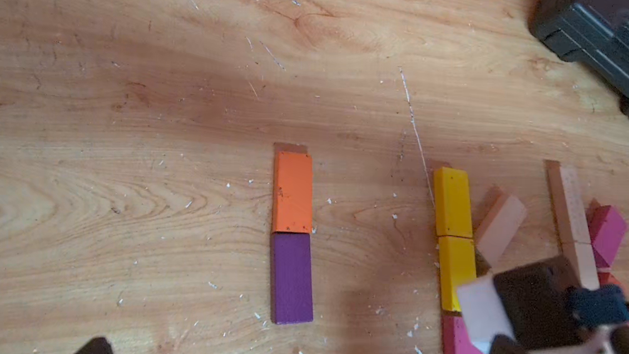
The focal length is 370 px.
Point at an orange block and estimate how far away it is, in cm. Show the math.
Location: (291, 162)
Endpoints: (292, 232), (293, 152)
Span in pixels = sqrt((293 - 292)**2 + (232 - 152)**2) = 80 px
Real span ~ 6.0 cm
Depth = focal length * real span / span in pixels = 370 * 6.0 / 80 = 27.8 cm
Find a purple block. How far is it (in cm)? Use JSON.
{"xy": [291, 246], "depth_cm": 28.6}
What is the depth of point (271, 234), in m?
0.29
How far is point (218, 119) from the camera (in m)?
0.31
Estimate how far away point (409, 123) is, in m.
0.37
